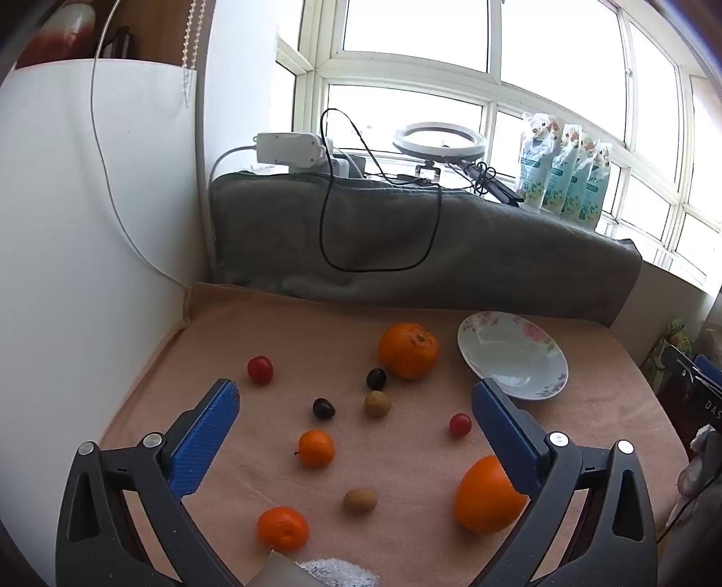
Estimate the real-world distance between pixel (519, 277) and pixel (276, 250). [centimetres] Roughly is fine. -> 38
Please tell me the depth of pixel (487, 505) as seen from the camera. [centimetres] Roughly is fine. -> 15
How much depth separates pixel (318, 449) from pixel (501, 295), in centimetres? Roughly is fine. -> 19
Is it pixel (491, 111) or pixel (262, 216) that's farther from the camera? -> pixel (491, 111)
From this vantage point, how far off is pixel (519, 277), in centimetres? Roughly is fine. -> 39
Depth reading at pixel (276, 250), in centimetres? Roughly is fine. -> 40
